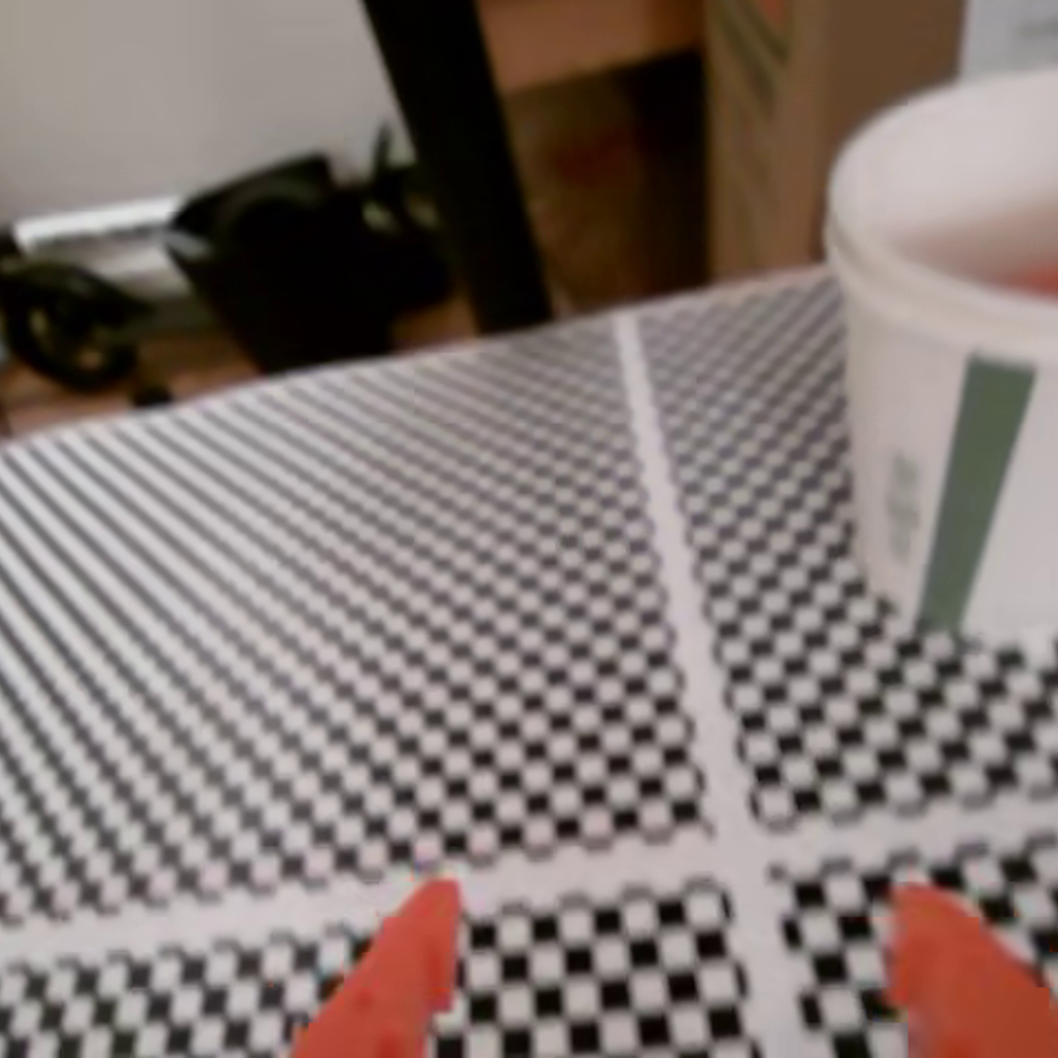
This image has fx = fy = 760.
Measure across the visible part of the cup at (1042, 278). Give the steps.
True size: about 11.7 cm
Opposite edges: (1042, 71), (1042, 633)
Size in pixels = 633 - 71 = 562 px
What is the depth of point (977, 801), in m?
0.16
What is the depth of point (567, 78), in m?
0.72
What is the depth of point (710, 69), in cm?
62.6
